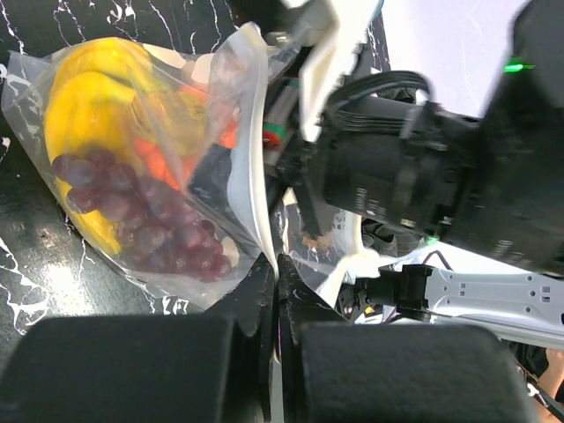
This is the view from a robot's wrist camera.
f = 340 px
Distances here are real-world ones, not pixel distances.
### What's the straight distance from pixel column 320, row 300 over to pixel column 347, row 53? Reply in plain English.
A string stretched from pixel column 320, row 300 to pixel column 347, row 53 would measure 0.082 meters.

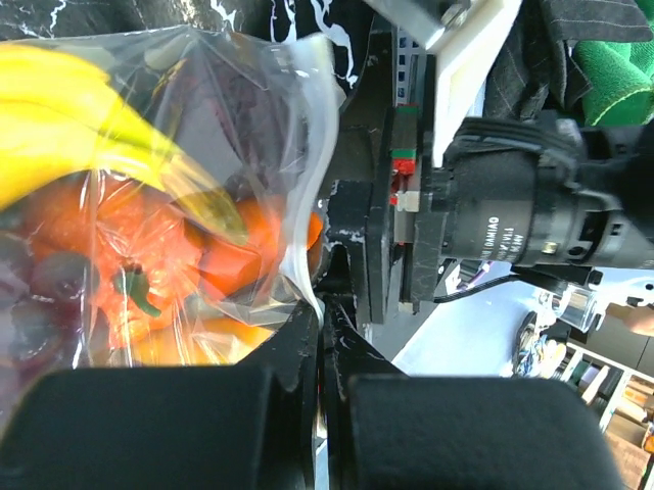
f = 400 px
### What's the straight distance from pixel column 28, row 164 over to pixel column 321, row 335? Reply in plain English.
A string stretched from pixel column 28, row 164 to pixel column 321, row 335 would measure 0.142 meters.

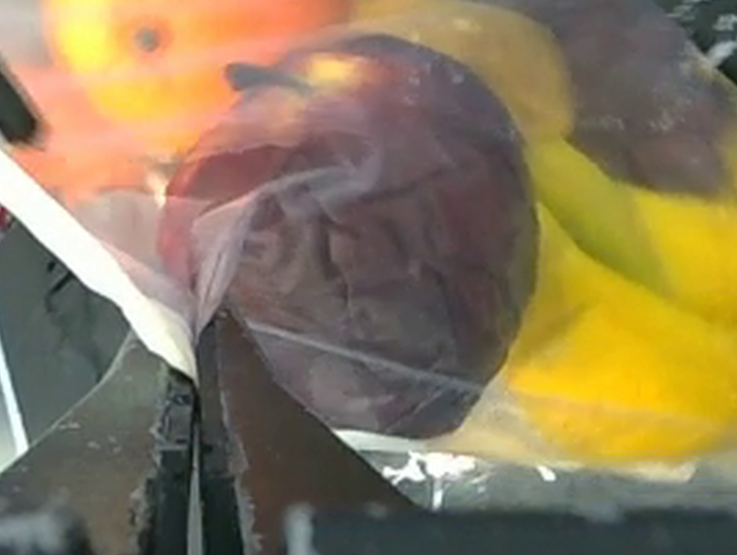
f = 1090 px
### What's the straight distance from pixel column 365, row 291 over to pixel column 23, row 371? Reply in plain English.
A string stretched from pixel column 365, row 291 to pixel column 23, row 371 would measure 0.398 meters.

